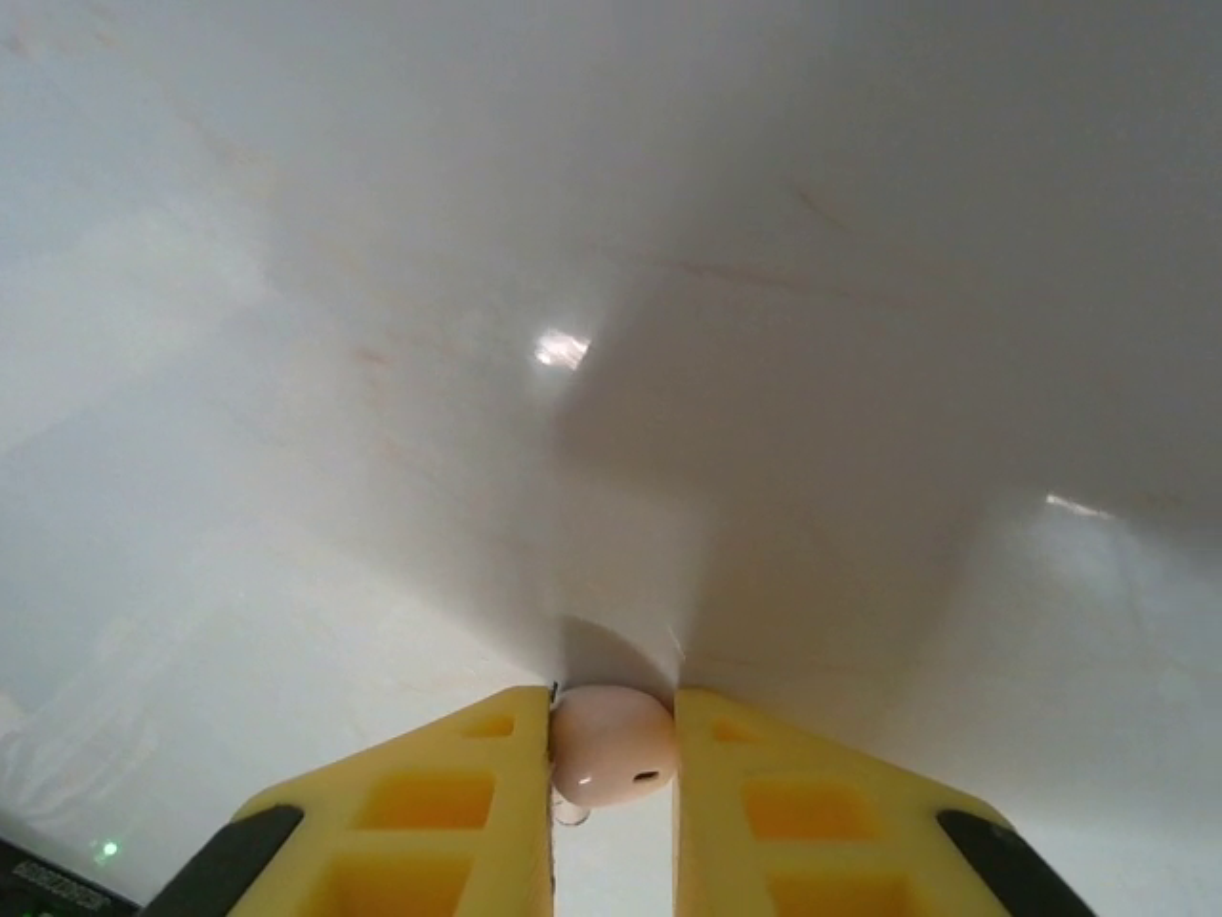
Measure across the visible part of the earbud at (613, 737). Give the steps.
Physical span ≈ 1.3 cm
Edges: (611, 687), (616, 803)
Apparent span = √((616 - 611)² + (803 - 687)²) = 116 px
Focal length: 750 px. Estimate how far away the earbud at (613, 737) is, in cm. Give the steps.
Distance from the camera = focal length × physical span / apparent span = 750 × 1.3 / 116 = 8.4 cm
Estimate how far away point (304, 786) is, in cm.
6.7
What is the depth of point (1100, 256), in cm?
4.8
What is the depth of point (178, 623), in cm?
12.4
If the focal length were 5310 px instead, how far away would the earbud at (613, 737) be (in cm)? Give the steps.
Distance from the camera = focal length × physical span / apparent span = 5310 × 1.3 / 116 = 59.5 cm
